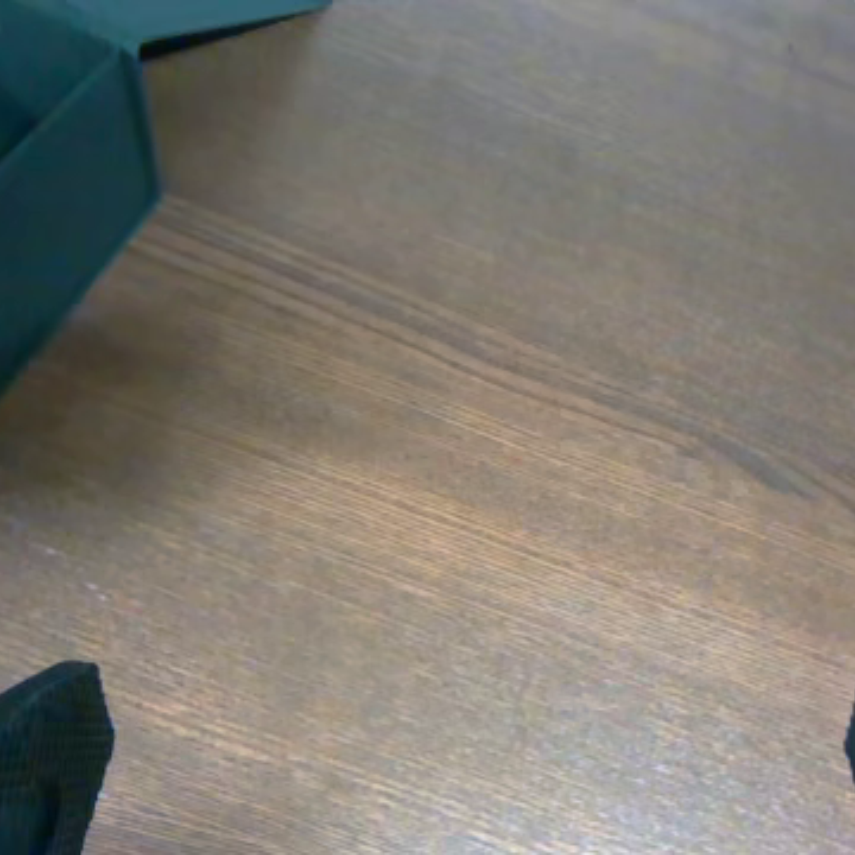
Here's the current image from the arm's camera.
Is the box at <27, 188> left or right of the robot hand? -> left
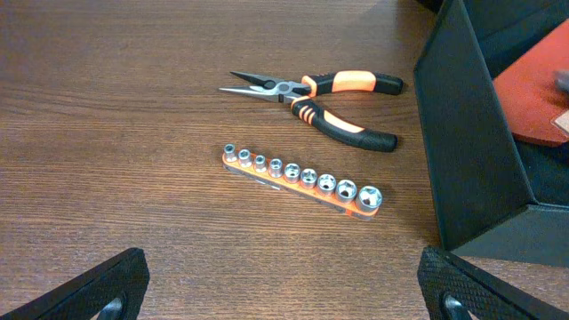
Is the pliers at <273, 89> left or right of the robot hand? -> left
